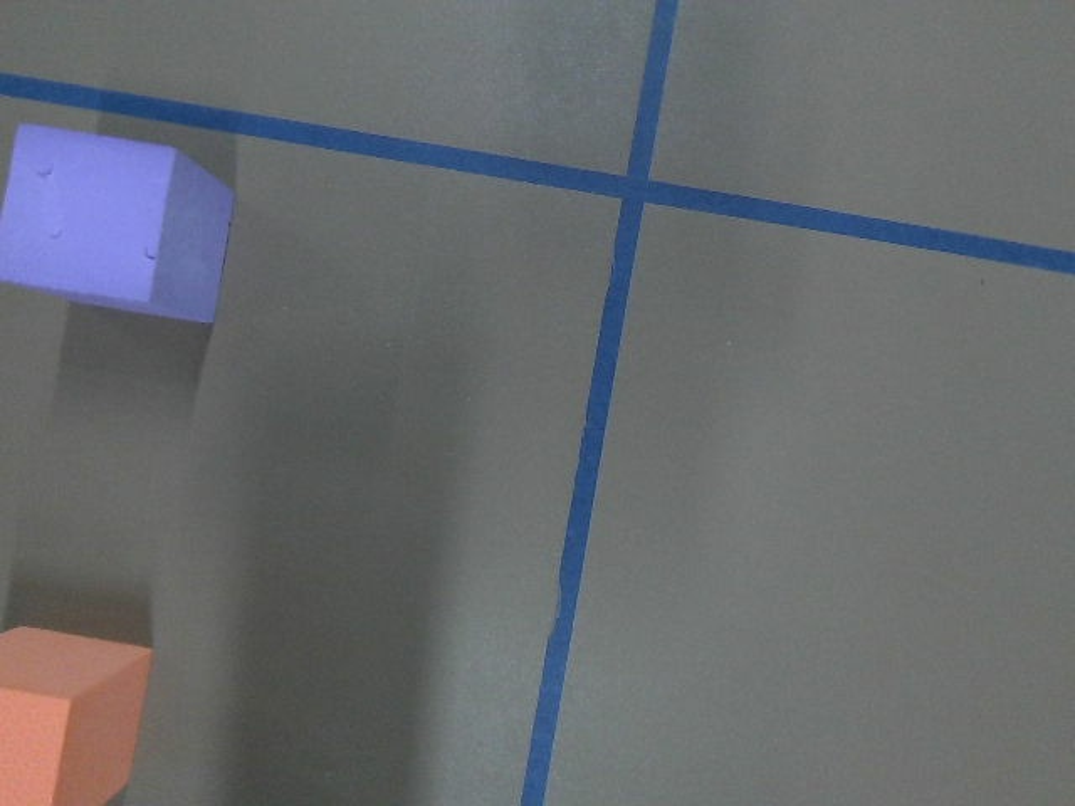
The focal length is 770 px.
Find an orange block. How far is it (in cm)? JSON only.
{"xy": [64, 712], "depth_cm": 28.2}
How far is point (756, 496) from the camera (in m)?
0.356
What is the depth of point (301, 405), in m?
0.351
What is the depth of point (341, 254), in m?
0.353
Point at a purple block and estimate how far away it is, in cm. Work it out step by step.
Location: (113, 219)
Edge pixels: (100, 304), (128, 140)
Span in pixels = sqrt((128 - 100)**2 + (304 - 140)**2) = 166 px
Real span ~ 6.3 cm
Depth = focal length * real span / span in pixels = 770 * 6.3 / 166 = 29.2 cm
